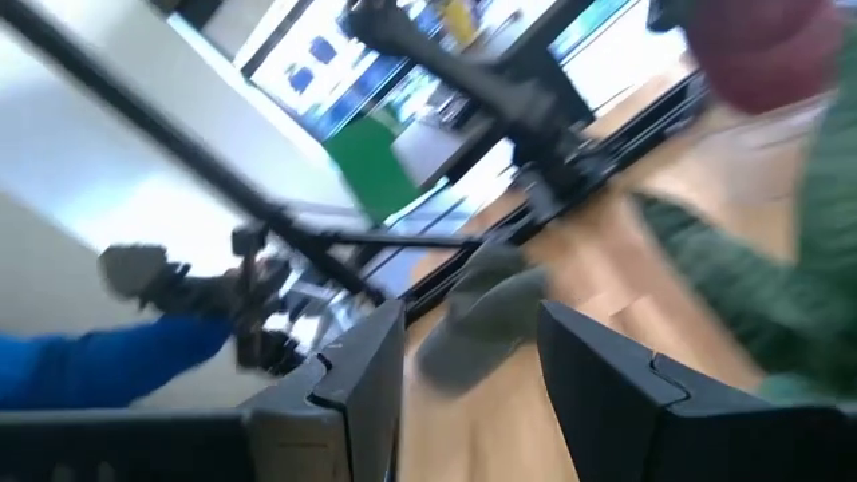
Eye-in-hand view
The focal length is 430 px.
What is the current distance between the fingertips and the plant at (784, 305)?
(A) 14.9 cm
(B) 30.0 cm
A
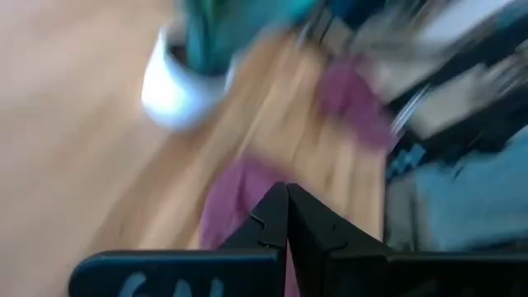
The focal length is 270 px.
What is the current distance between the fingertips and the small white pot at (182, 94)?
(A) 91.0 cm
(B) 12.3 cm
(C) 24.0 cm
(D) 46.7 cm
C
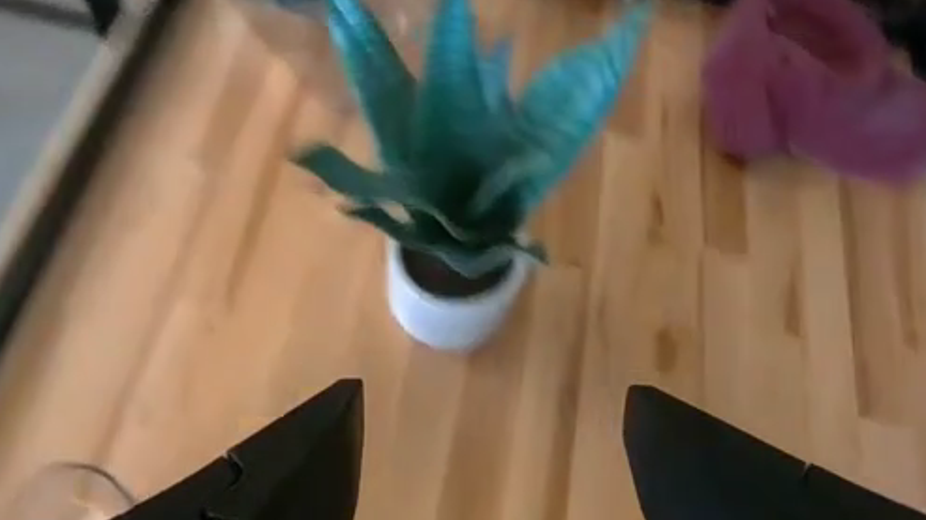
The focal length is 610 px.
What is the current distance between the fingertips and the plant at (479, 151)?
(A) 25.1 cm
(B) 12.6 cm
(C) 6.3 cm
A
